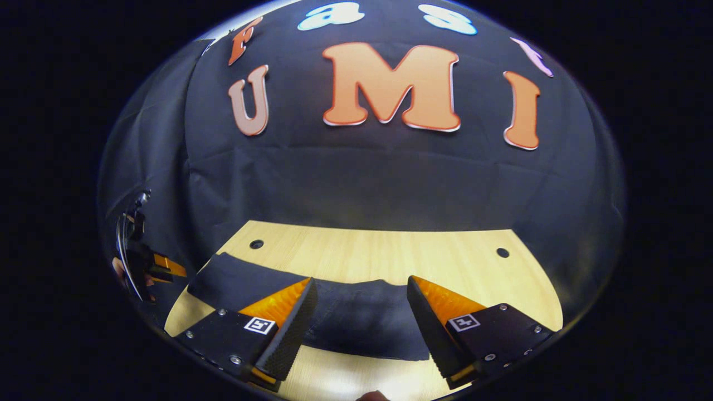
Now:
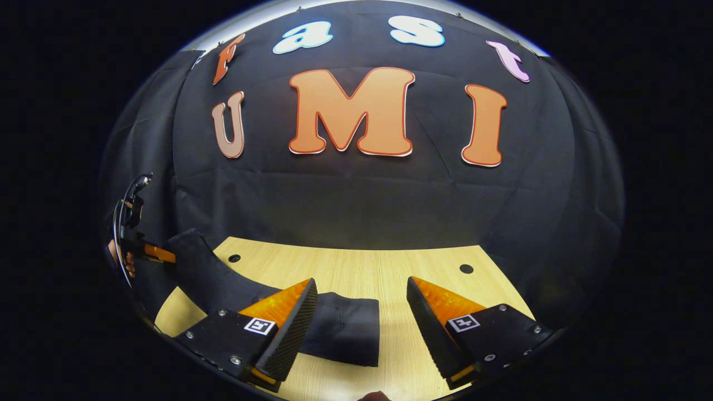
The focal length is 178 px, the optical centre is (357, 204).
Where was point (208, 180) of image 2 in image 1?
[225, 160]
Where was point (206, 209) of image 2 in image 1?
[224, 192]
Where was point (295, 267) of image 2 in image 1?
[327, 250]
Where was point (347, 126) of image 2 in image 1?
[391, 98]
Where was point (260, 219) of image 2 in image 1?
[286, 200]
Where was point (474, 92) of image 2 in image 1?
[512, 78]
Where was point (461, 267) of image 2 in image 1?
[498, 251]
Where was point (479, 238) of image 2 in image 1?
[513, 222]
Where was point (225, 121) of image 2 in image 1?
[245, 97]
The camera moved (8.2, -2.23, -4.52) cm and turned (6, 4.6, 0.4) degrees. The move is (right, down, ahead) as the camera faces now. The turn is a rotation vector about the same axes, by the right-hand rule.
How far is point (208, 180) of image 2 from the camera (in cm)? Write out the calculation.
Match in image 1: (225, 160)
Lens distortion: too large to triangulate
Estimated depth ≈ 61.3 cm
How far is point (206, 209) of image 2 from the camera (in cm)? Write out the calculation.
Match in image 1: (224, 192)
Lens distortion: too large to triangulate
Estimated depth ≈ 69.3 cm
